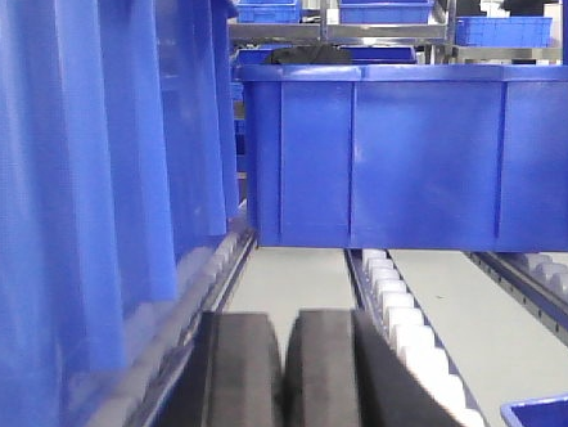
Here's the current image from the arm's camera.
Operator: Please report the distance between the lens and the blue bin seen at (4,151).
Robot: Approximately 18.1 centimeters.
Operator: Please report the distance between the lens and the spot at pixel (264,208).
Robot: Approximately 61.9 centimeters.
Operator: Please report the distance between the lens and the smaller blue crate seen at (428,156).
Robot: Approximately 59.0 centimeters.
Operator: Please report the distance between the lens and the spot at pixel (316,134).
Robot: Approximately 59.2 centimeters.
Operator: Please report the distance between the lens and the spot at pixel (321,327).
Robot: Approximately 10.0 centimeters.
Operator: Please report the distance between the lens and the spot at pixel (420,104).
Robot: Approximately 57.6 centimeters.
